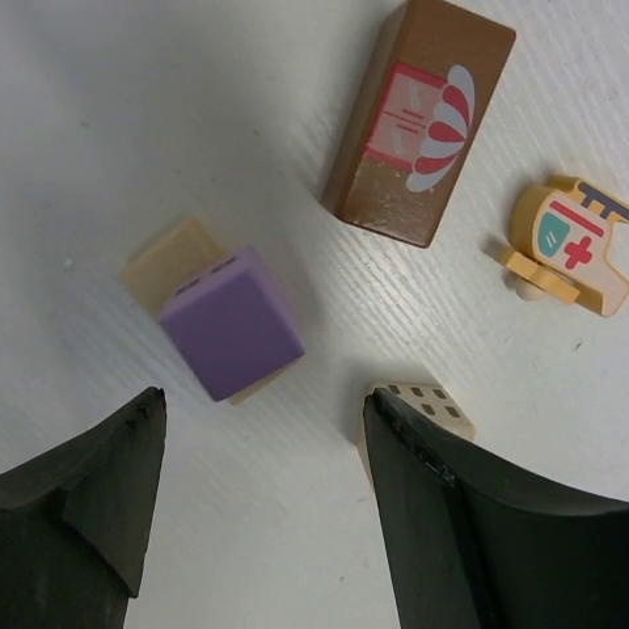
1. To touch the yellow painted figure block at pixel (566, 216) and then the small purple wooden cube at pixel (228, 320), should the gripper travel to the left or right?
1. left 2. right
1. left
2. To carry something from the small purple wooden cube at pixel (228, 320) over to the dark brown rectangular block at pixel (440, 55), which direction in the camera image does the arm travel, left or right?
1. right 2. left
1. right
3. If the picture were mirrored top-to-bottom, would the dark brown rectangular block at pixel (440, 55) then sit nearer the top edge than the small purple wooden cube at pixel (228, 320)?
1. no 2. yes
1. no
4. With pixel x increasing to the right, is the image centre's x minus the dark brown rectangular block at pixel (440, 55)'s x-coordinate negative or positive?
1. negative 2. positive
1. negative
